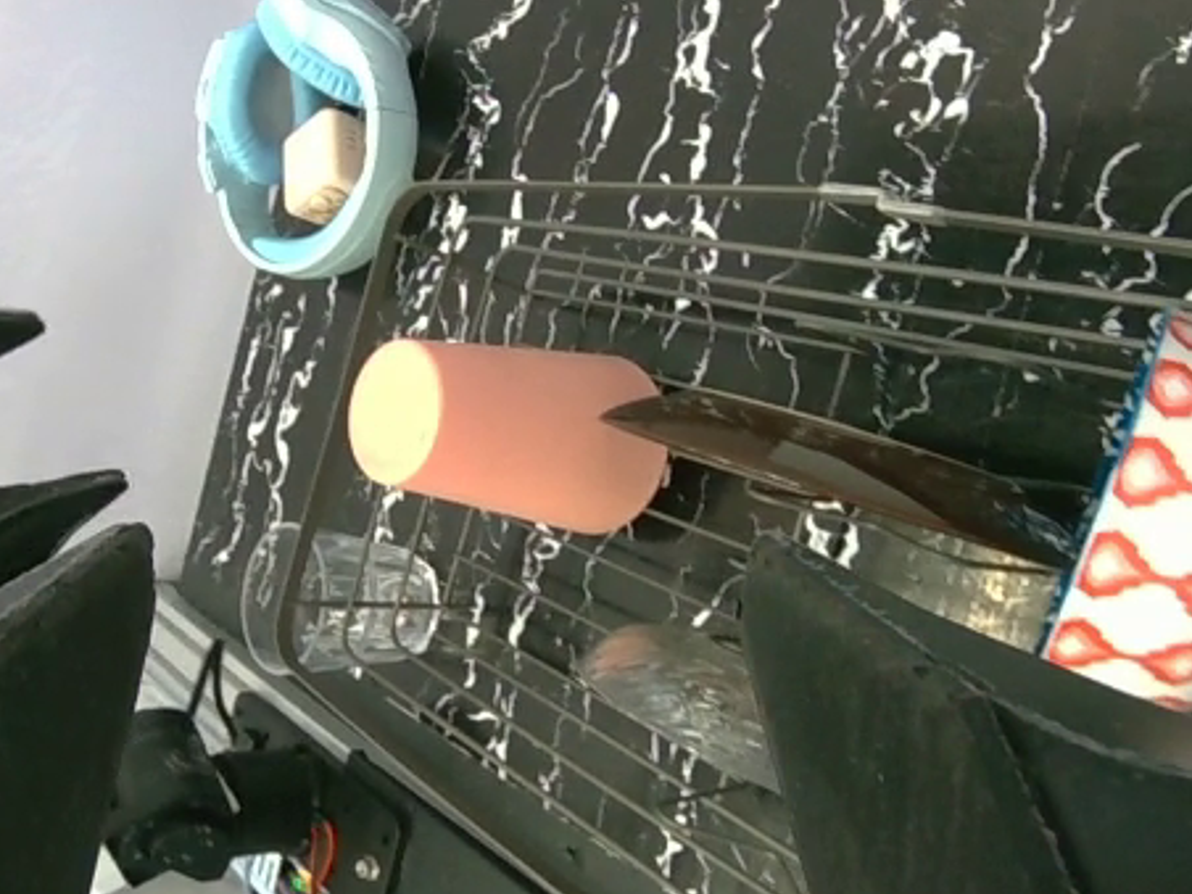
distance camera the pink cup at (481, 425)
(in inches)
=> ~16.2 in.
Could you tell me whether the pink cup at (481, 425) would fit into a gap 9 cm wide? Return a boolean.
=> True
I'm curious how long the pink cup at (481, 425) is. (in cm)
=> ~14.4 cm.
